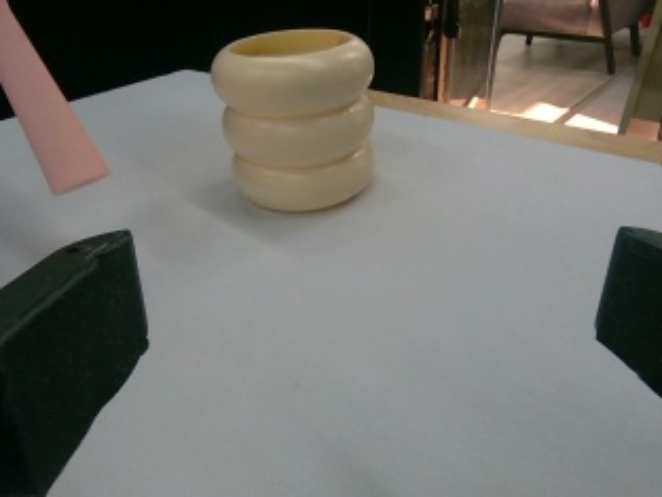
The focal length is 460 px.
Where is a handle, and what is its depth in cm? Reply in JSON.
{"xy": [72, 163], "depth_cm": 21.8}
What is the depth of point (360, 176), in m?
0.309
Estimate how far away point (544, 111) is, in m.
2.359
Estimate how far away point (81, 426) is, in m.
0.070
